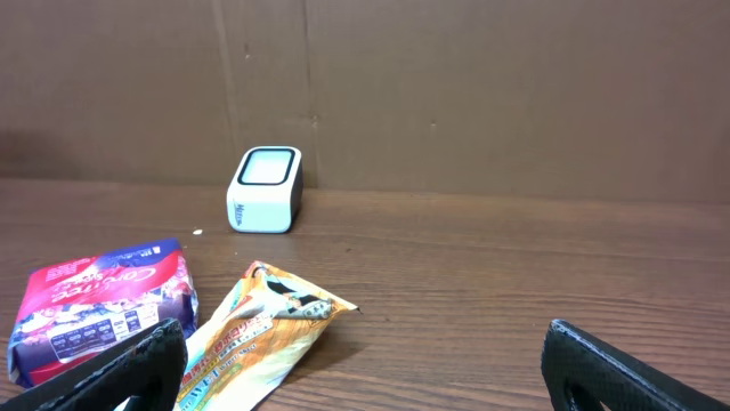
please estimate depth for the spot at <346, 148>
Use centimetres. 62.2cm
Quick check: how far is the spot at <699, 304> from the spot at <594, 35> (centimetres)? 35.5cm
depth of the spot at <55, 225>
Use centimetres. 55.4cm
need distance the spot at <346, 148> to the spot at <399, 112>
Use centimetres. 10.7cm
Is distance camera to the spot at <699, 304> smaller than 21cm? No
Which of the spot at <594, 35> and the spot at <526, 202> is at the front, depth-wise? The spot at <594, 35>
